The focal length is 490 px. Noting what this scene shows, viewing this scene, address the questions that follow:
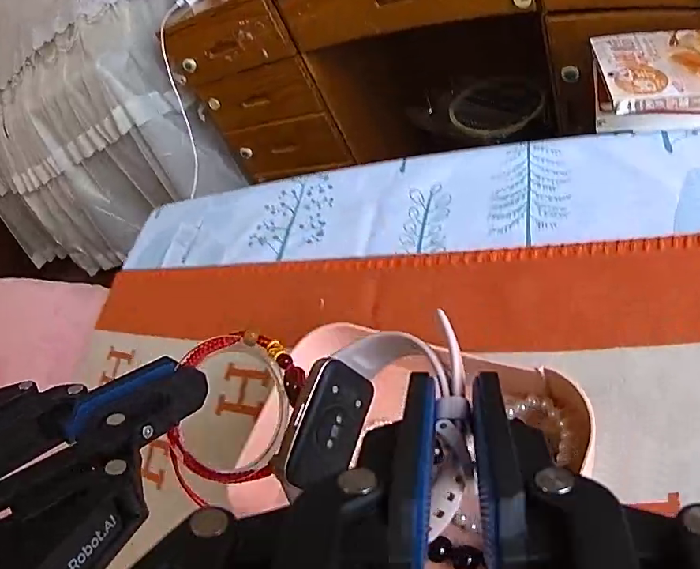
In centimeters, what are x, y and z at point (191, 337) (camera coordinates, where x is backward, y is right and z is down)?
(-40.7, -14.0, 4.7)

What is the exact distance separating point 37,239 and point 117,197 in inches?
32.89

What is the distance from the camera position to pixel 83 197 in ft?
4.711

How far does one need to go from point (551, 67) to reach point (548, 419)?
76.9cm

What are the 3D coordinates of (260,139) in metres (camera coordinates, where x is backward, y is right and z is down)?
(-1.184, -0.240, -0.362)

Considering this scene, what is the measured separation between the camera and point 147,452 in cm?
35.9

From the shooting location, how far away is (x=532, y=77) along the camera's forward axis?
1.079 meters

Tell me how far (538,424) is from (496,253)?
0.128m

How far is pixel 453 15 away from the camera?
75.3 centimetres

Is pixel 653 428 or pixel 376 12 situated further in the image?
pixel 376 12

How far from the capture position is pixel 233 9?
0.868 meters

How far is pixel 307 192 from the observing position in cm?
45.2

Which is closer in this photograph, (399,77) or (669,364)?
(669,364)

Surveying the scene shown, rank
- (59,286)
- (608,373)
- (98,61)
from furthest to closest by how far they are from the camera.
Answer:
1. (98,61)
2. (59,286)
3. (608,373)

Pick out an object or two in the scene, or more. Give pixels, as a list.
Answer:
- red string bracelet (214,348)

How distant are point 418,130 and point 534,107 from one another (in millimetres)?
308

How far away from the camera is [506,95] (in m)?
1.093

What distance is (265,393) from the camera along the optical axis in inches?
13.38
